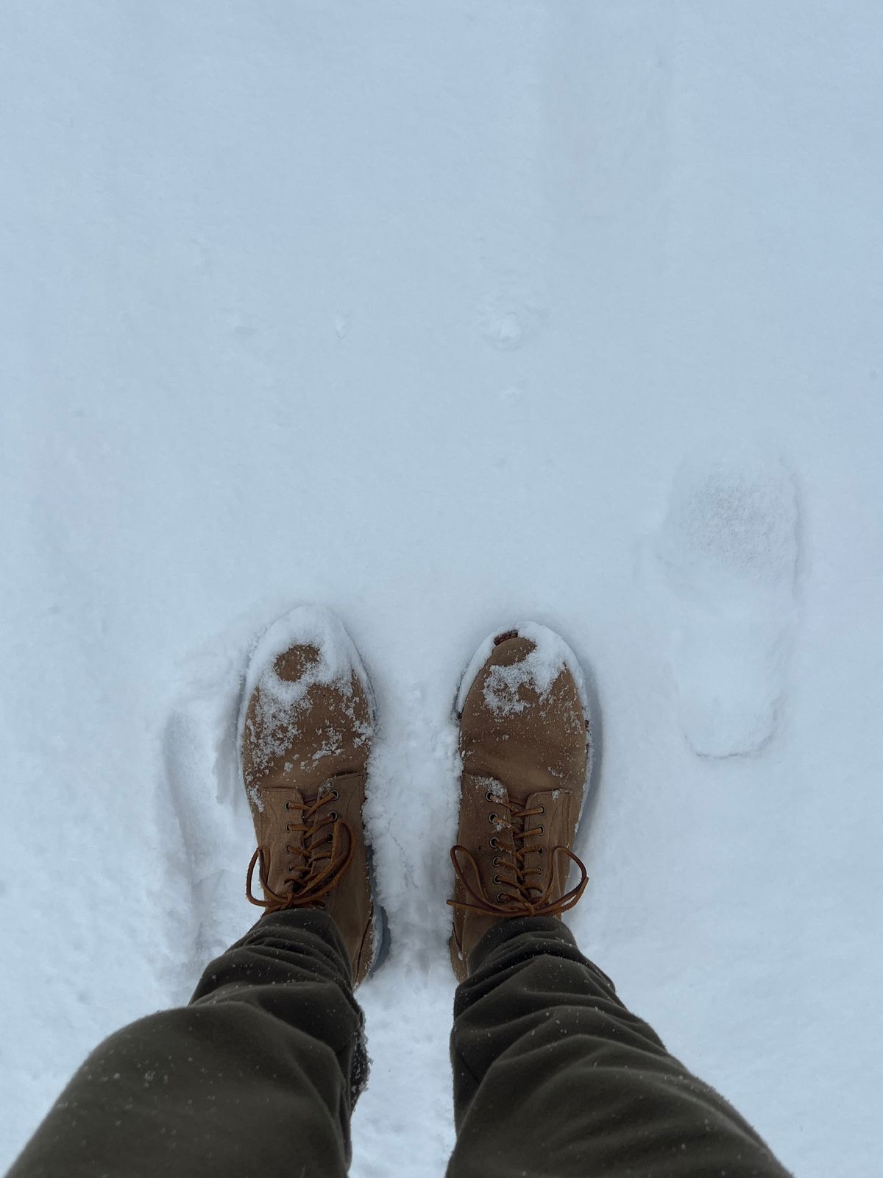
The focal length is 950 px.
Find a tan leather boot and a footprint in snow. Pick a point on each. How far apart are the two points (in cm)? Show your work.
Tan leather boot: pixel (311, 777), depth ≈ 75.0 cm
Footprint in snow: pixel (730, 594), depth ≈ 72.3 cm
Difference across the image ≈ 35.4 cm
Depth difference = 75.0 - 72.3 = 2.7 cm
Total distance = sqrt(difference across the image^2 + depth difference^2) = sqrt(35.4^2 + 2.7^2) = 35.5 cm
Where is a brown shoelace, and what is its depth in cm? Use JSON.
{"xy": [516, 873], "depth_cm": 73.5}
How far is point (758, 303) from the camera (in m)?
0.71
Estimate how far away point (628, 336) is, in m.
0.72
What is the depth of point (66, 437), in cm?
72.9
